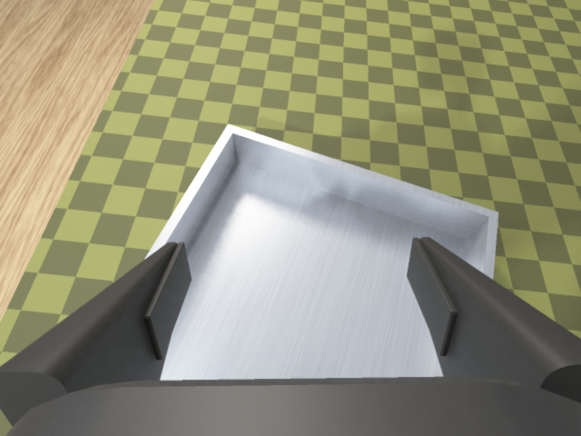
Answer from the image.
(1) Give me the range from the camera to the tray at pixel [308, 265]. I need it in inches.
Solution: It's about 9.0 in away.
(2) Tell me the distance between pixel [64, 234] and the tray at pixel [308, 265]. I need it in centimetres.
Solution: Just about 15.3 cm.
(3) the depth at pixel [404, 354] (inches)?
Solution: Approximately 8.1 in.
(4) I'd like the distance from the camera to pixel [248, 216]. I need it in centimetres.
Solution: I'd estimate 24.3 cm.
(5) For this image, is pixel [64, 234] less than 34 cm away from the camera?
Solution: yes
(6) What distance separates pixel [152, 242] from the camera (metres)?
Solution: 0.233 m or so.
